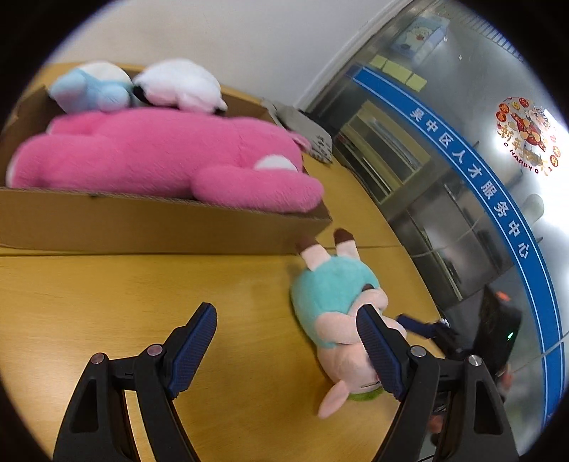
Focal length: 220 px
### Camera distance of the big pink plush @ (160, 149)?
18.0 centimetres.

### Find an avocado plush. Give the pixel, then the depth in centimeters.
No avocado plush visible.

### Point to a cardboard box, then give the depth in centimeters.
(142, 227), 19.0 centimetres

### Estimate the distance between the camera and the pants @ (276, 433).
Not in view.

